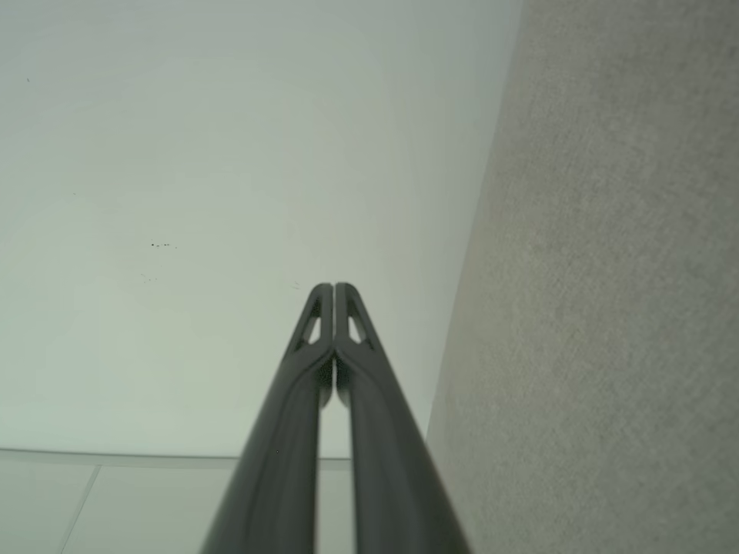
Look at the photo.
Query: How far apart are the spot at pixel (412, 220) and the spot at pixel (298, 51) in real space, point to point?
[1] 11.4 cm
[2] 29.1 cm
[3] 46.5 cm
[4] 18.2 cm
Result: [2] 29.1 cm
Query: How far apart are the spot at pixel (632, 406) and the spot at pixel (170, 257) in real space, point to point?
[1] 61.2 cm
[2] 107.6 cm
[3] 188.9 cm
[4] 34.9 cm
Result: [1] 61.2 cm
Query: How far apart are the spot at pixel (21, 362) and the spot at pixel (175, 285) in real space, point to point?
[1] 37.0 cm
[2] 60.8 cm
Result: [1] 37.0 cm
